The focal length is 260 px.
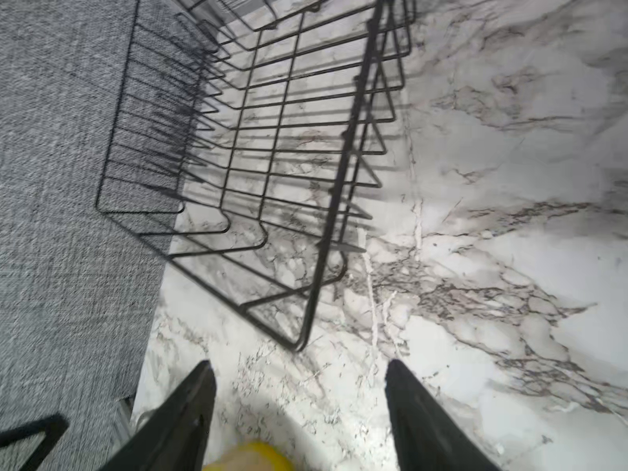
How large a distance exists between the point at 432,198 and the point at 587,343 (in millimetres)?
115

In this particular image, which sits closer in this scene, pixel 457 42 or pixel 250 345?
pixel 457 42

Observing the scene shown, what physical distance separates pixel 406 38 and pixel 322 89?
0.093m

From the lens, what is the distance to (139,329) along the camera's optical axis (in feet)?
1.730

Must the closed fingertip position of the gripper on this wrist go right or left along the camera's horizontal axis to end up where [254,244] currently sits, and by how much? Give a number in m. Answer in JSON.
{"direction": "left", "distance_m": 0.070}

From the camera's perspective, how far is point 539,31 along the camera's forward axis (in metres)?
0.183

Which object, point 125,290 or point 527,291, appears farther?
point 125,290

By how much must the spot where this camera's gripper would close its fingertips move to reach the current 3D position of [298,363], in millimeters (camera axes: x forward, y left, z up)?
(175, 10, -74)

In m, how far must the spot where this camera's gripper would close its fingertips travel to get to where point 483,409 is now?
0.155

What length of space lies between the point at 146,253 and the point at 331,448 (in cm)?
46.2

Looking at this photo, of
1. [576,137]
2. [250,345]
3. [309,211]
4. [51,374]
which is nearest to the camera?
[576,137]

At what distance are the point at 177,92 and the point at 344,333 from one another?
51.1 centimetres

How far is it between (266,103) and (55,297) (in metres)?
0.453

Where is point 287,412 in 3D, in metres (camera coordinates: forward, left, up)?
(0.272, 0.028, -0.168)

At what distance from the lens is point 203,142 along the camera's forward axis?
439 mm

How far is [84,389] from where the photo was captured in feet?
1.548

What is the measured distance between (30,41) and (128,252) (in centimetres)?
32.1

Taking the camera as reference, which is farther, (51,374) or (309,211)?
(51,374)

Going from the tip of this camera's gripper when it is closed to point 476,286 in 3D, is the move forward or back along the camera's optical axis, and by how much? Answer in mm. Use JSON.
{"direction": "forward", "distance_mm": 94}

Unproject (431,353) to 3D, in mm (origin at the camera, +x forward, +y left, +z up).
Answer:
(202, -85, -80)

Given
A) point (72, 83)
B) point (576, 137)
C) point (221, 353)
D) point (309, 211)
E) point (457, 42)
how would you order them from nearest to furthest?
point (576, 137)
point (457, 42)
point (309, 211)
point (221, 353)
point (72, 83)

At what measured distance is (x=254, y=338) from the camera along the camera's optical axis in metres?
0.312

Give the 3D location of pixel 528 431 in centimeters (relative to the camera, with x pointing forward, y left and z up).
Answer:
(16.8, -12.6, -10.8)

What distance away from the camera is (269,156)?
1.092ft

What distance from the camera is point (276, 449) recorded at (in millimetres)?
275

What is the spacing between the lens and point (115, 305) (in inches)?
19.01

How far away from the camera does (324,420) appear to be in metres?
0.247
